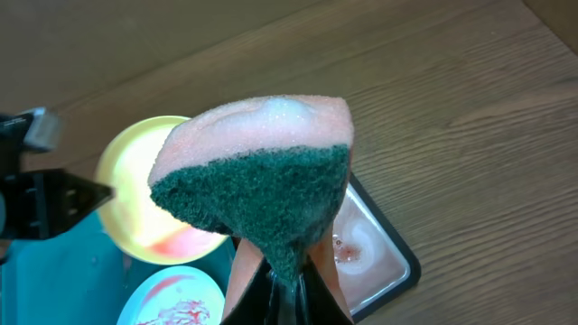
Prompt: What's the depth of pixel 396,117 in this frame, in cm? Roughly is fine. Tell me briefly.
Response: The depth is 52 cm.

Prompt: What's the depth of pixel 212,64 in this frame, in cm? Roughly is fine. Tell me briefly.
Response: The depth is 64 cm.

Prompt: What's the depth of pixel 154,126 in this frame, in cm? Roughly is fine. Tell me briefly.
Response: The depth is 37 cm.

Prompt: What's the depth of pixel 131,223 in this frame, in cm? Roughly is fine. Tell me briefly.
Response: The depth is 37 cm.

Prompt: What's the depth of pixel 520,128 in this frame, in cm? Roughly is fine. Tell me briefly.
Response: The depth is 47 cm.

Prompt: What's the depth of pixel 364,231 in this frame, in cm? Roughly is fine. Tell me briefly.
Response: The depth is 45 cm.

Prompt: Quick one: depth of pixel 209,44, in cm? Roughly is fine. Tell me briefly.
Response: About 66 cm from the camera.

